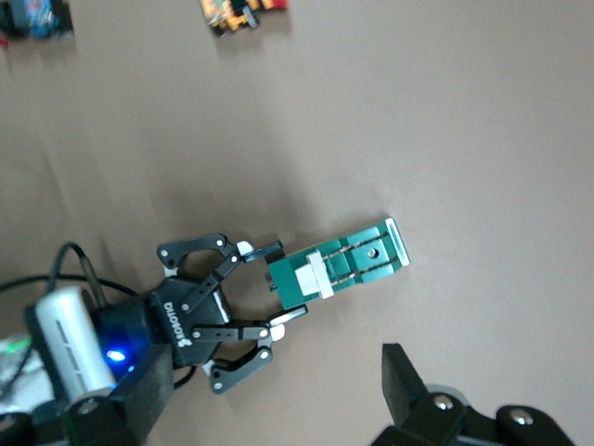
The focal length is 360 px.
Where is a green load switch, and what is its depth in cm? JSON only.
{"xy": [369, 255], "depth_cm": 30.2}
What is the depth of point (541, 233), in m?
0.323
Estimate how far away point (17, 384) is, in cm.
27.2
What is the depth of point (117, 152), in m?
0.362
